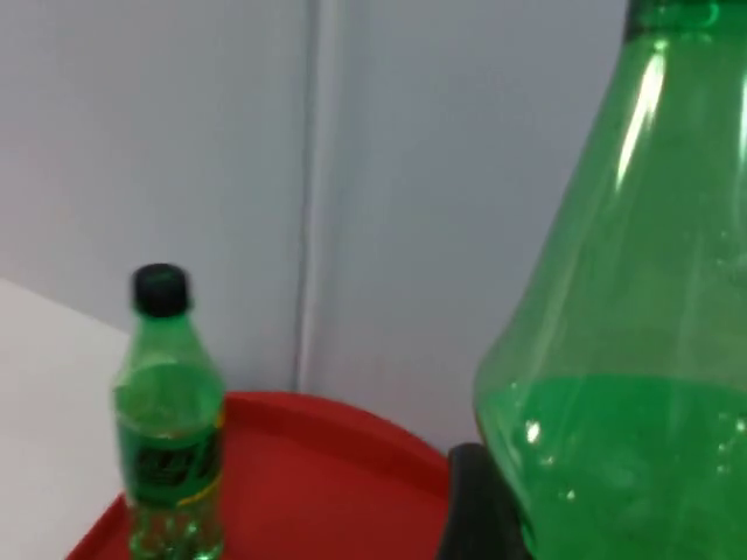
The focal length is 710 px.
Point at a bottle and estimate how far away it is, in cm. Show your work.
Location: (169, 390)
Opposite edges: (116, 411), (222, 411)
Apparent size = 222 - 116 = 106 px
Real size ≈ 5.7 cm
Distance = focal length × real size / apparent size = 710 × 5.7 / 106 = 38.2 cm
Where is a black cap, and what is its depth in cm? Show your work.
Location: (159, 285)
Opposite edges: (132, 291), (188, 291)
Apparent size = 188 - 132 = 56 px
Real size ≈ 2.7 cm
Distance = focal length × real size / apparent size = 710 × 2.7 / 56 = 34.2 cm
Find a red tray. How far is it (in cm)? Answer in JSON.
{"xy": [328, 483], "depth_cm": 57.2}
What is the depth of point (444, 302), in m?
0.519
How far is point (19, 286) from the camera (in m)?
0.735
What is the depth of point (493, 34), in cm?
41.2
